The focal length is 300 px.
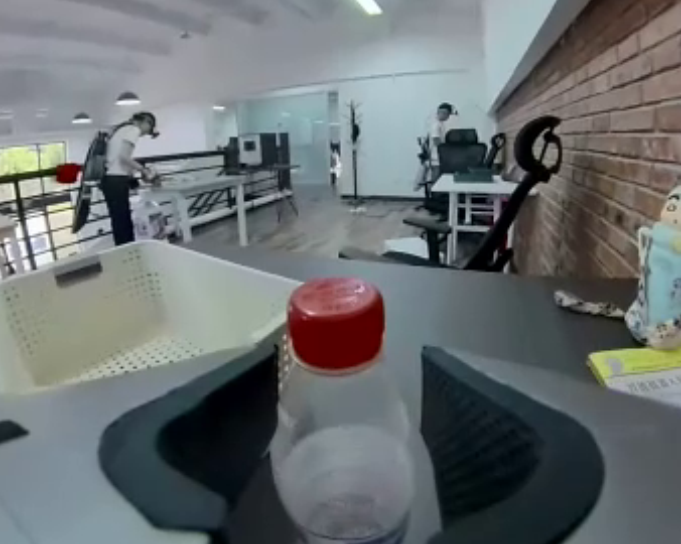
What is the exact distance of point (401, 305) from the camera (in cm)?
53.1

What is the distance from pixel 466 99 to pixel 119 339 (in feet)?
16.192

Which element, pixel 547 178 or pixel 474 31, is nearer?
pixel 547 178

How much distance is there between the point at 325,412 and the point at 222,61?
22.508 ft

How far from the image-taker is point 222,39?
4.801 meters

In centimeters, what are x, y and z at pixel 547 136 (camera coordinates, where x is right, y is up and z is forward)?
(65.1, 39.4, 77.0)

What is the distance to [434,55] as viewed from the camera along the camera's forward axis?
378.3 centimetres

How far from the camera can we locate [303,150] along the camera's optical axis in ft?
17.915

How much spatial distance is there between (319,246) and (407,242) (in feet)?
3.677

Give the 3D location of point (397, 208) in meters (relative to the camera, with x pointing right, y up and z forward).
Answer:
(0.888, 0.957, 4.548)

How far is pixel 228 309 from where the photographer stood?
14.83 inches

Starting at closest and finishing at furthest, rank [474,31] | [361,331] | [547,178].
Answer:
[361,331] → [547,178] → [474,31]

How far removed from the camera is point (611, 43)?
0.480m

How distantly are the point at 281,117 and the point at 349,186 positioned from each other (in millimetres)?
1946

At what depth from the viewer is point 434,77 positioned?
394.1cm

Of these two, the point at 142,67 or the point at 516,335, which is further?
the point at 142,67

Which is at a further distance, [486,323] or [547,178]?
[547,178]

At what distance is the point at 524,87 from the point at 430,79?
2896 mm

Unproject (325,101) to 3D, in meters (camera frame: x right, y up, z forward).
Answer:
(-0.287, 3.084, 4.950)

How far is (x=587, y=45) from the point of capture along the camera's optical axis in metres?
0.615

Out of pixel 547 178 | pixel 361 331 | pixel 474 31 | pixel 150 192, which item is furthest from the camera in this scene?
pixel 474 31

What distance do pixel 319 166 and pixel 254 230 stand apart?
92.46 inches

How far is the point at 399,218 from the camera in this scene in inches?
157.35
